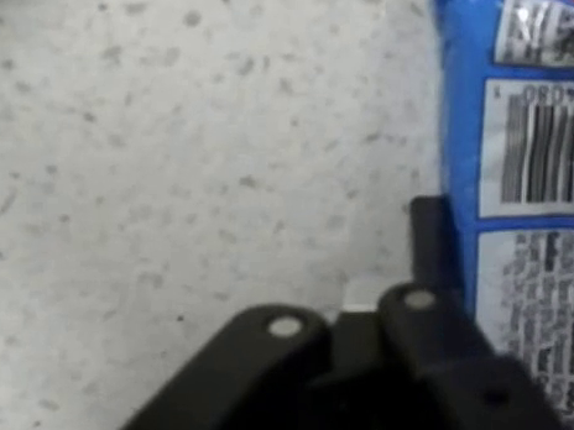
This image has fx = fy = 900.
Estimate the depth separation of point 94,37 relative to point 473,38.
~0.024 meters

the depth at the table at 88,240?
~0.171 meters

From the camera, how far is point 228,93?
~0.161 meters

Given 0.074 meters, is point 0,373 nearer the camera than that?
no

What is the distance between the camera and point 183,292?
~0.175 meters

The table at 88,240 is how far from point 94,37?
~0.038 meters

How far is point 64,229 from me, looking through this camera?
~0.170 meters

